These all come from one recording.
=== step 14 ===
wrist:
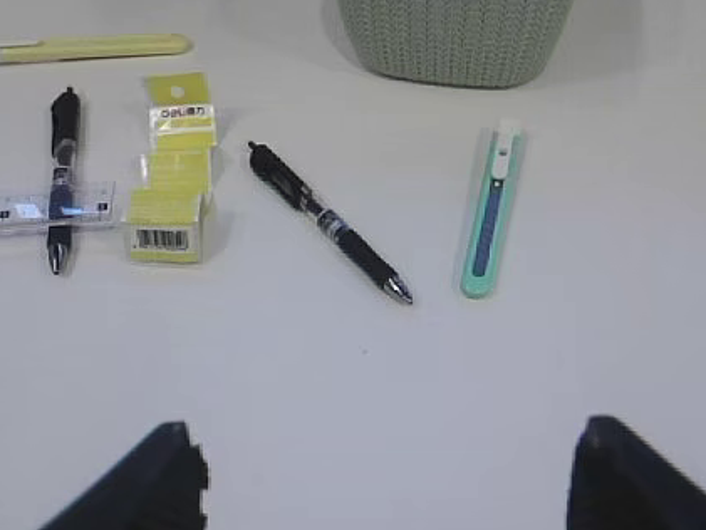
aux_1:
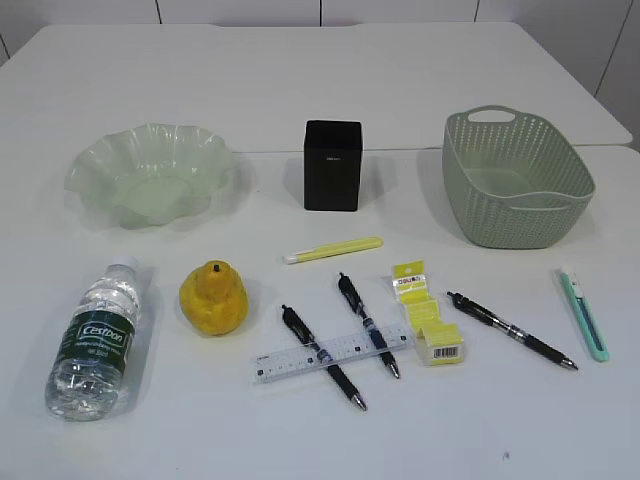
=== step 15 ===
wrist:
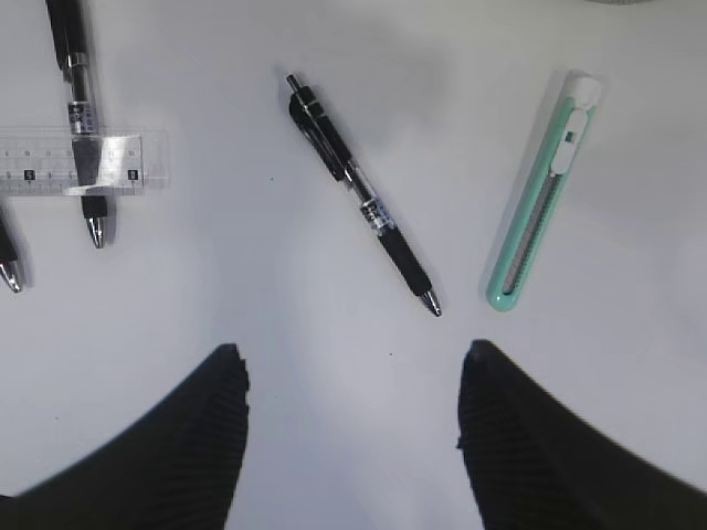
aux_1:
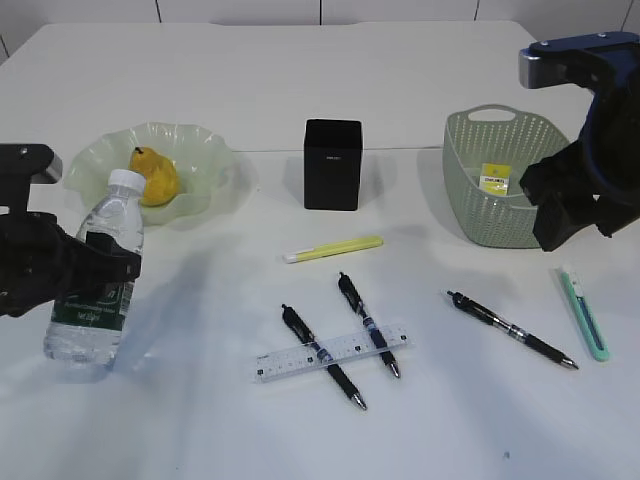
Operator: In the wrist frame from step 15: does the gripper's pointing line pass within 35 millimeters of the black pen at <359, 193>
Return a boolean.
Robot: True
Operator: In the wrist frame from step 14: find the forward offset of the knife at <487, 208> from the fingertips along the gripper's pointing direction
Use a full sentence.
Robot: The fingertips would draw even with the knife at <487, 208> after a forward move of 316 millimeters.
